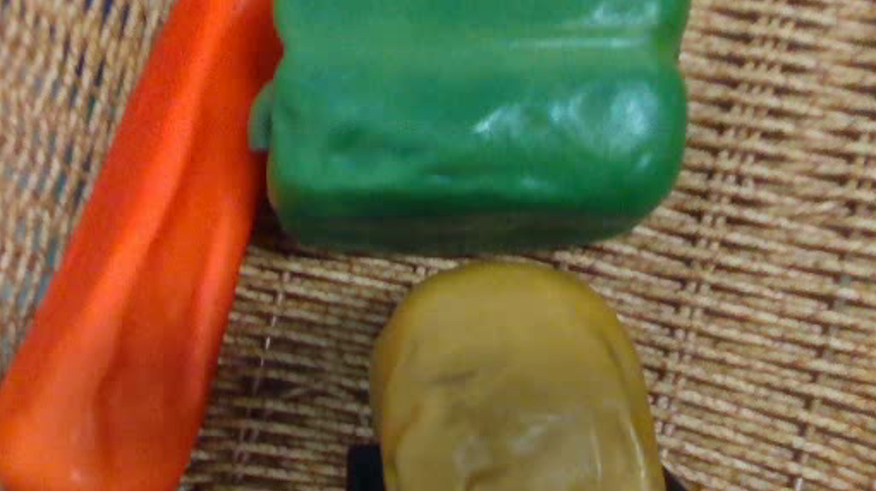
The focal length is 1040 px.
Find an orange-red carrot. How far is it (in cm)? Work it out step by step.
Position in the image: (131, 297)
Opposite edges: (84, 207), (238, 276)
Size in pixels = √((238 - 84)² + (276 - 207)²) = 169 px
Physical size ≈ 3.6 cm
Depth = focal length × physical size / size in pixels = 1040 × 3.6 / 169 = 22.2 cm
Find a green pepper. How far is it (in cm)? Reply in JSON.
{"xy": [474, 98], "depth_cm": 18.6}
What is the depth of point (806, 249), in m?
0.228
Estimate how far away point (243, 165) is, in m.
0.225
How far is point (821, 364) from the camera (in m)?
0.223
